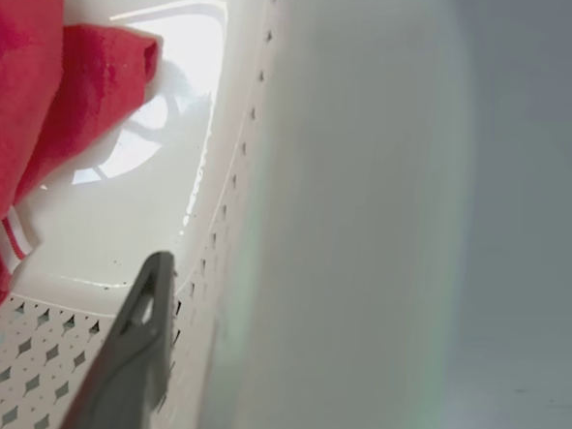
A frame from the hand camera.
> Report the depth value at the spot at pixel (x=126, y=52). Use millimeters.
179 mm
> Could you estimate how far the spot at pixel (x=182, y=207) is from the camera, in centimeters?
20.3 cm
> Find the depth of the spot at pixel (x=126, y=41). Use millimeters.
178 mm
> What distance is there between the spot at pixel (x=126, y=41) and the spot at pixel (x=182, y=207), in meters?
0.070 m
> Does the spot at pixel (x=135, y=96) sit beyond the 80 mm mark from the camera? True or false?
true
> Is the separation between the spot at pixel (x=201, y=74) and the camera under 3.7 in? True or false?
false
